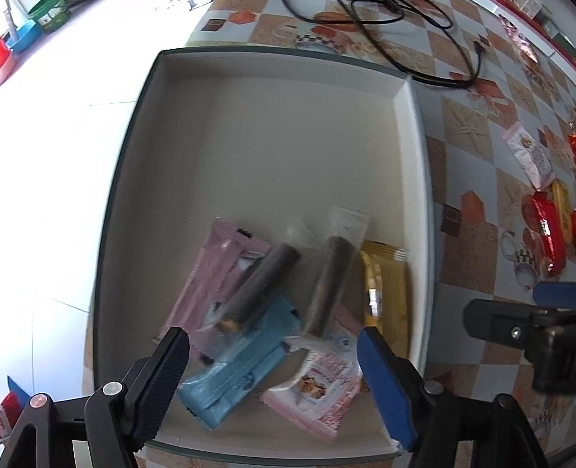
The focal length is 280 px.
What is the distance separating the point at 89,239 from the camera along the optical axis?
0.646m

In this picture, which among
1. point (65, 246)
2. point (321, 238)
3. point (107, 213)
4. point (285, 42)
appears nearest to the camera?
point (107, 213)

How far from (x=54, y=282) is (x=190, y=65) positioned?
0.788 metres

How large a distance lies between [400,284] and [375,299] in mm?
23

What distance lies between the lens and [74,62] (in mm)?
780

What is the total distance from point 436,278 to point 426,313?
0.050m

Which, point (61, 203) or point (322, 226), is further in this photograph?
point (61, 203)

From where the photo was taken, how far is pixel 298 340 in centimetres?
16.3

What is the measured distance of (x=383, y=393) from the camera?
7.8 centimetres

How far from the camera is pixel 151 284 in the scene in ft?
0.570

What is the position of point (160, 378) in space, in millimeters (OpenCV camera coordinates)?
(-40, 46, 74)

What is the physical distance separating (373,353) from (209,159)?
0.169 meters

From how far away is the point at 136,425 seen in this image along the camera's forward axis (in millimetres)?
54

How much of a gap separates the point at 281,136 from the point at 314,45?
0.399 ft

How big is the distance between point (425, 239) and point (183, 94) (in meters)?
0.219

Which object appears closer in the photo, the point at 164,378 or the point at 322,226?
the point at 164,378

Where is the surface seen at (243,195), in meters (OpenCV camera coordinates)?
(-0.030, -0.027, 0.192)

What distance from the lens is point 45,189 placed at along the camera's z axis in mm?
656

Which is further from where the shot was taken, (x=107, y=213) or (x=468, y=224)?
(x=468, y=224)

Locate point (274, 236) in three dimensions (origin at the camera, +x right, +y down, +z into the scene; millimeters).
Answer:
(-9, 2, 188)

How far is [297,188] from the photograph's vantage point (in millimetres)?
196

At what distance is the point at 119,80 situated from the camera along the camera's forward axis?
0.765 meters

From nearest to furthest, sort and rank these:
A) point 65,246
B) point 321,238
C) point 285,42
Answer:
1. point 321,238
2. point 285,42
3. point 65,246
